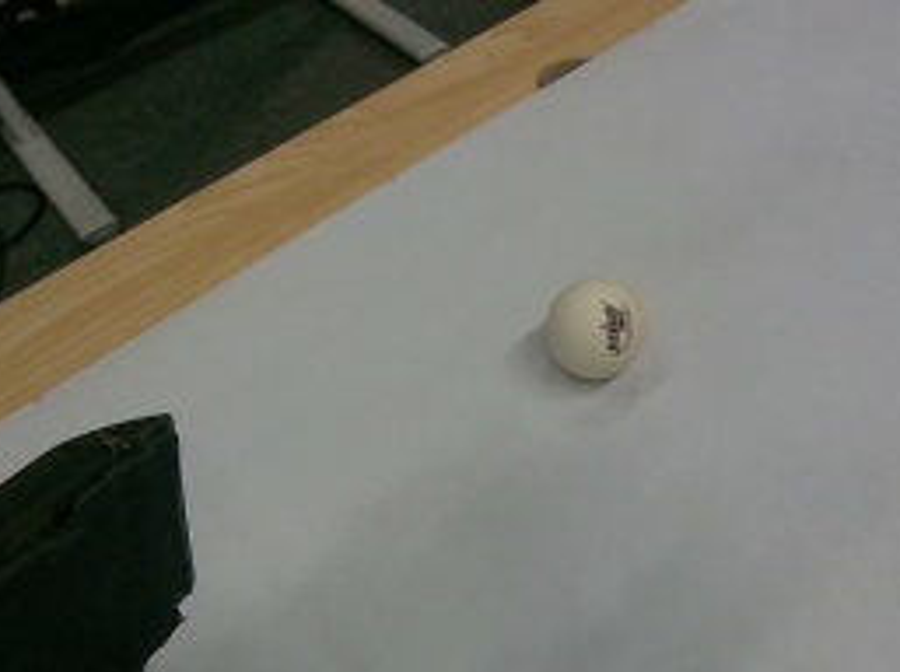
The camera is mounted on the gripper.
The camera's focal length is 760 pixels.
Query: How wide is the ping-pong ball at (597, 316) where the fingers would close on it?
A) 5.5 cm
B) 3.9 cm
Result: B) 3.9 cm
